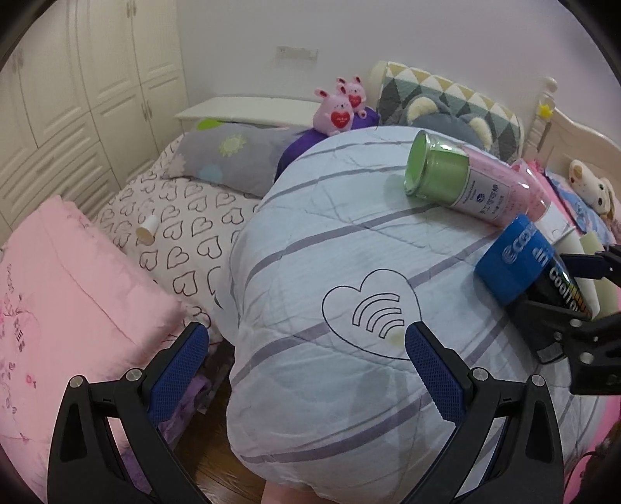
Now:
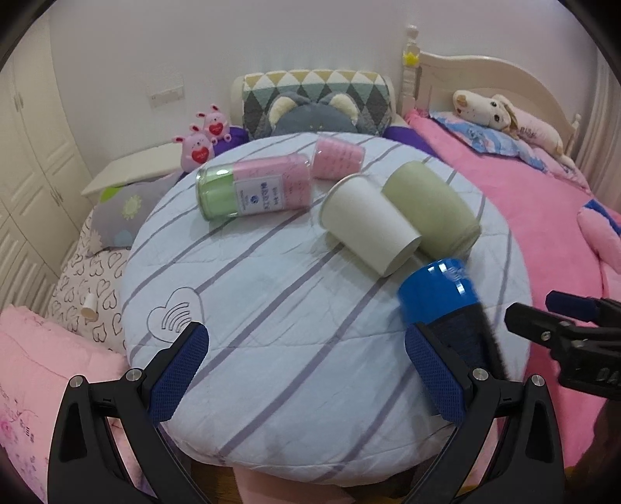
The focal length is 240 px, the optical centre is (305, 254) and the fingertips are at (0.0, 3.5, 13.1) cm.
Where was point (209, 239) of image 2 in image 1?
[411, 216]
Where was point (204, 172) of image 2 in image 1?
[431, 135]
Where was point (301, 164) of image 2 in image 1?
[521, 184]
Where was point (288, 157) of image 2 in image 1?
[510, 170]
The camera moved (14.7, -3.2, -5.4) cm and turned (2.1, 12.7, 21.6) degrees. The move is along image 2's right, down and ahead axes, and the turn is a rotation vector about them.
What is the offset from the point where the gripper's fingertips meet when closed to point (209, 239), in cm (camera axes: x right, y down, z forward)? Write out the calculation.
In image 1: (411, 216)
Lens distortion: too large to triangulate
Estimated depth: about 26.9 cm
Right of the camera: about -11.4 cm
Down from the camera: about -1.9 cm
Offset = (right, down, depth) - fingertips = (-11.4, -1.9, 26.9) - (0.0, 3.5, 13.1) = (-11.4, -5.4, 13.8) cm
Would closing now pinch that exact spot? no
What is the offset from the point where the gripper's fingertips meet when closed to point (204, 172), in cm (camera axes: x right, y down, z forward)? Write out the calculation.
In image 1: (431, 135)
Lens distortion: too large to triangulate
Estimated depth: about 25.5 cm
Right of the camera: about -12.0 cm
Down from the camera: about -9.8 cm
Offset = (right, down, depth) - fingertips = (-12.0, -9.8, 25.5) - (0.0, 3.5, 13.1) = (-12.0, -13.3, 12.4) cm
Would closing now pinch that exact spot? no
